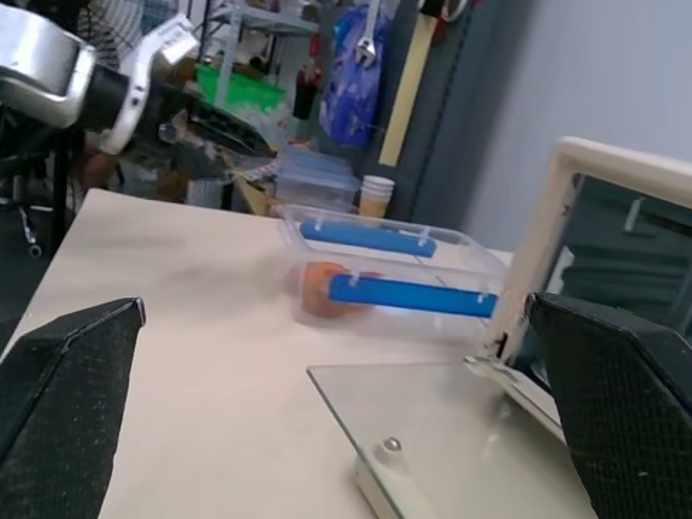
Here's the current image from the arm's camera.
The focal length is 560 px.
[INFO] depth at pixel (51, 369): 6.6 centimetres.
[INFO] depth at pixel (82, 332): 7.6 centimetres.
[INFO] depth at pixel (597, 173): 35.2 centimetres.
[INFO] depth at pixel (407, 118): 118.5 centimetres.
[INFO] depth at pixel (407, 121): 119.0 centimetres.
